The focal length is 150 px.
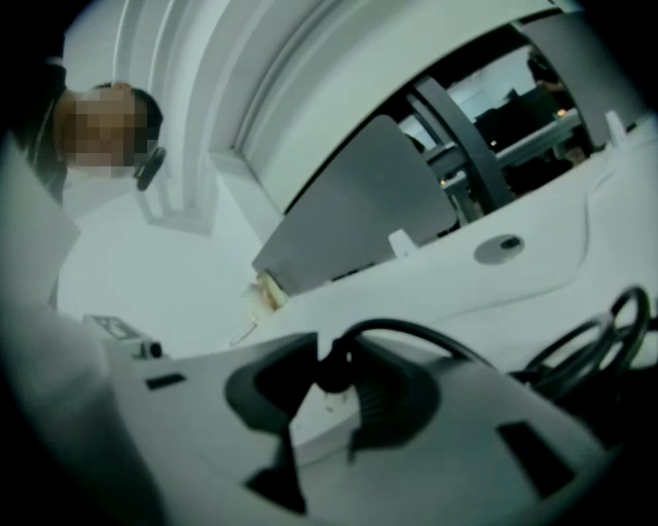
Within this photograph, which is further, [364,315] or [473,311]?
[364,315]

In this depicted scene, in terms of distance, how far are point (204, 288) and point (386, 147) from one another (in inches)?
60.20

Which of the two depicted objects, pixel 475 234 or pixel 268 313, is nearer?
pixel 475 234

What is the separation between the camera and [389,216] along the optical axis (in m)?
0.295

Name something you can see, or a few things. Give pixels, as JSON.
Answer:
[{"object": "black plug", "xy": [333, 376]}]

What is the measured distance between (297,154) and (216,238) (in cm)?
116.3

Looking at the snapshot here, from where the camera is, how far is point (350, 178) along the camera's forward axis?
0.295 metres

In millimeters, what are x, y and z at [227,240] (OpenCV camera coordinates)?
(-838, -148, 1100)

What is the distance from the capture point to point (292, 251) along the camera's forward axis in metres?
0.512

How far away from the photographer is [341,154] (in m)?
0.277

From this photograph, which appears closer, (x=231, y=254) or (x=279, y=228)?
(x=279, y=228)

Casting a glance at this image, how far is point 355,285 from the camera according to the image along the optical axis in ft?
1.189

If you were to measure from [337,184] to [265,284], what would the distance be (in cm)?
54.6

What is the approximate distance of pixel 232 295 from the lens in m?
1.229

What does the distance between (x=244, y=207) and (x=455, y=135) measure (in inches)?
39.18

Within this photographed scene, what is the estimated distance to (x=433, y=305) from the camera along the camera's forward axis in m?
0.155

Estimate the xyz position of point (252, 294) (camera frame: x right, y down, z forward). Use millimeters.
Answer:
(-340, 149, 607)

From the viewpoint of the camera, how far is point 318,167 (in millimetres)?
636
